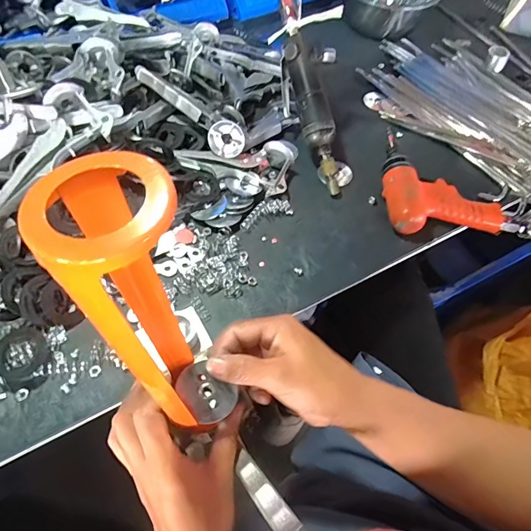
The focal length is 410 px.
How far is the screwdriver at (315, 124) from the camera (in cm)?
51.4
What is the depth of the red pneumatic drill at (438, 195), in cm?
52.3
